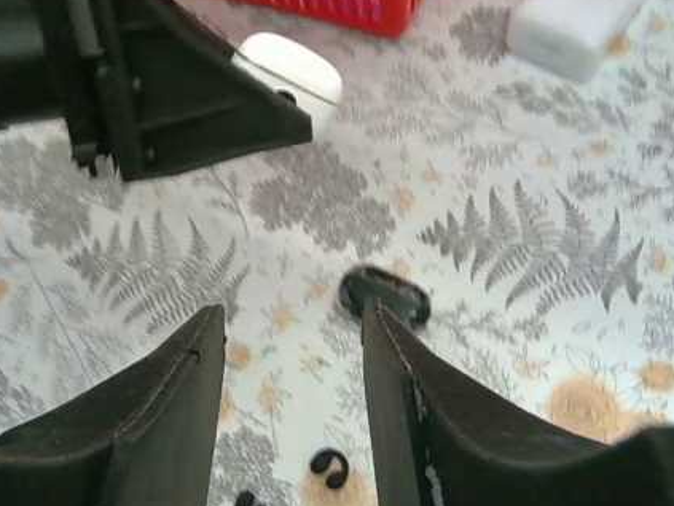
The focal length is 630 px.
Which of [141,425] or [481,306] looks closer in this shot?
[141,425]

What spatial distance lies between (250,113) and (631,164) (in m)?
0.334

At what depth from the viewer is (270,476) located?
1.395 ft

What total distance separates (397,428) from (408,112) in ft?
1.462

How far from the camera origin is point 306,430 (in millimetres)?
434

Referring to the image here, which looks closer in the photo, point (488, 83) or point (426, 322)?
point (426, 322)

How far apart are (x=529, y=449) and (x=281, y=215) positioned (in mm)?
437

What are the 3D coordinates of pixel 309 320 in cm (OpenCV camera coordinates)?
(-2.1, 5.0, 46.2)

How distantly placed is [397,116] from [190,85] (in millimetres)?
295

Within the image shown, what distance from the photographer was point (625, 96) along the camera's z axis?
0.500 meters

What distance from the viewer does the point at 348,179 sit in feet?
1.648

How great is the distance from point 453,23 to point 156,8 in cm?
37.9

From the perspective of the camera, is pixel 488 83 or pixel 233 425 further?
pixel 488 83

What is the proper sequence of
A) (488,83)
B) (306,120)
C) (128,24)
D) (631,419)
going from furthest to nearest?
1. (488,83)
2. (631,419)
3. (306,120)
4. (128,24)

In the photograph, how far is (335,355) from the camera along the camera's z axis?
45.1cm

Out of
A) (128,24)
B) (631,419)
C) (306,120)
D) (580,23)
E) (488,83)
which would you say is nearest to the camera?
(128,24)

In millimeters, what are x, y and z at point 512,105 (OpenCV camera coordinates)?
(140, -119, 509)

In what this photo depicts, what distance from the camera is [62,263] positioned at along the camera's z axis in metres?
0.505

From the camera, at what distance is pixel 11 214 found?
53.0 centimetres

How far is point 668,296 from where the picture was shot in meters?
0.439

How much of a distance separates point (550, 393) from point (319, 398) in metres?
0.155

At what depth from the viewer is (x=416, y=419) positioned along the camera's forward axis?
86 mm

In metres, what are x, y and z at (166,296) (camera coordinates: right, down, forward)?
(-0.134, 0.034, 0.483)
